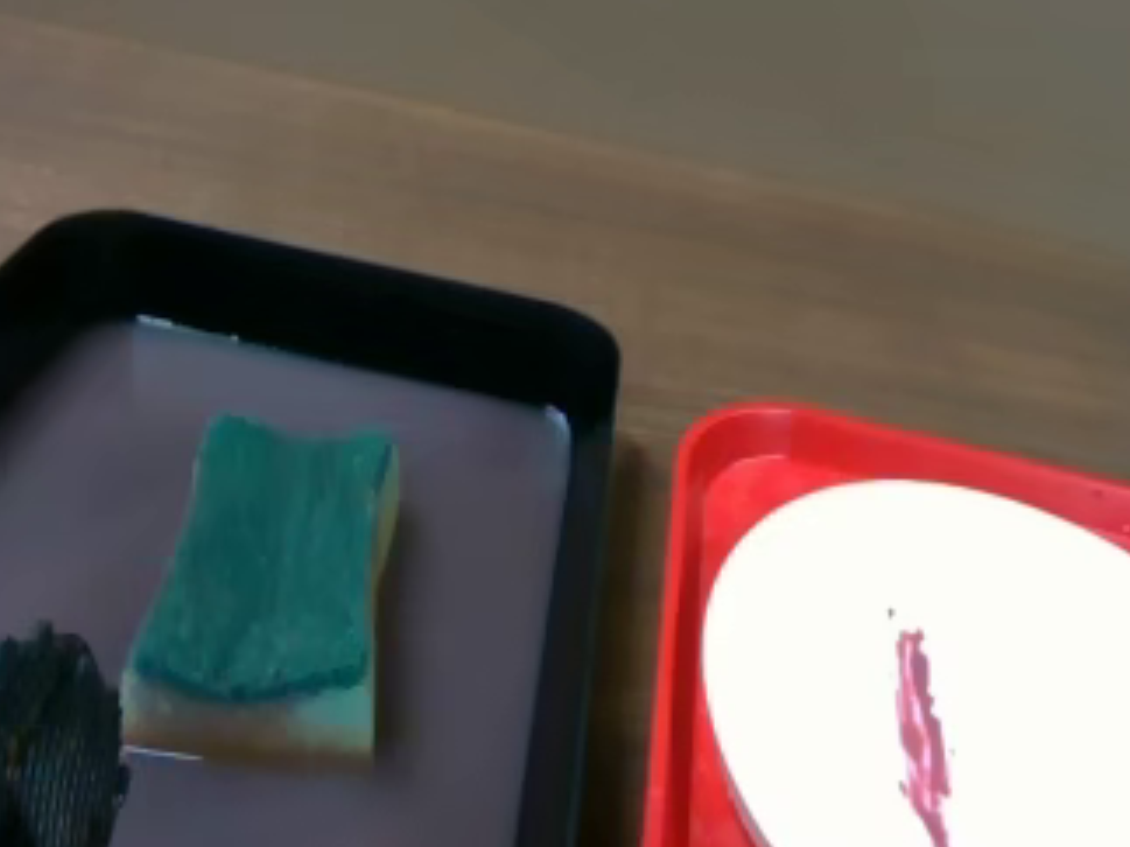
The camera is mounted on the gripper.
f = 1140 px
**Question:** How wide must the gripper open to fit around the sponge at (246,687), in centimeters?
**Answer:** 4.8

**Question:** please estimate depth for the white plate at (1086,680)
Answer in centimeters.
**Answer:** 34.7

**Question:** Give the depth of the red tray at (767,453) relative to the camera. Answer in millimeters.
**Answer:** 404

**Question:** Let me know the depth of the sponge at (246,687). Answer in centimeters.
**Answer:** 24.6

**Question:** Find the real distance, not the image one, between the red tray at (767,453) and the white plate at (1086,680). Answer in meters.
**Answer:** 0.126

